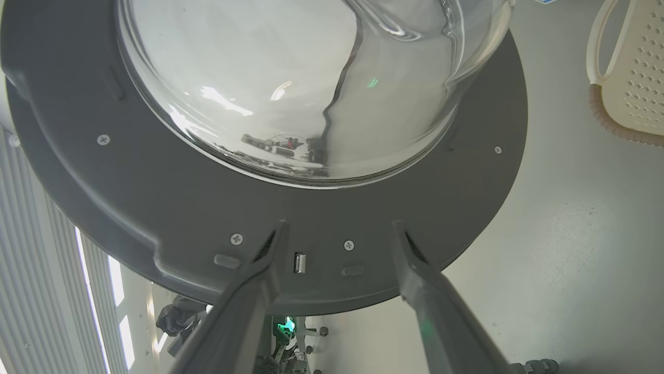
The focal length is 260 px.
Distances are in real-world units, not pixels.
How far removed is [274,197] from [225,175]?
3.2cm

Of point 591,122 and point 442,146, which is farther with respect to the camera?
point 591,122

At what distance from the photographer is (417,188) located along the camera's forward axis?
0.176m

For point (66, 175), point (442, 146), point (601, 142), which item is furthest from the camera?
point (601, 142)

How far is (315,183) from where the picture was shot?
166 mm

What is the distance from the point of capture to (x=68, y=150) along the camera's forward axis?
13.5cm

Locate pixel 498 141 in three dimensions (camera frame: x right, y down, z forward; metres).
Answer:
(0.135, -0.054, 0.201)

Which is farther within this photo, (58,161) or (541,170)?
(541,170)

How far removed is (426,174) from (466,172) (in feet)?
0.107

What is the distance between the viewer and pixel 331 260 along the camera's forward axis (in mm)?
153

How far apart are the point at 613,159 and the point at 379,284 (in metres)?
0.450

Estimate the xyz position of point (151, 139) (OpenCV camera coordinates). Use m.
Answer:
(-0.106, -0.041, 0.148)

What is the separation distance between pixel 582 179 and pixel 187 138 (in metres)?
0.546

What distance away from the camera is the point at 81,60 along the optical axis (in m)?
0.143

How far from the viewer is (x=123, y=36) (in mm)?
145

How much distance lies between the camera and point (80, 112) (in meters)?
0.141

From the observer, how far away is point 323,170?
16.7 centimetres

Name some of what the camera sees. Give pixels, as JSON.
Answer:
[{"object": "small metal latch", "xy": [299, 262]}]
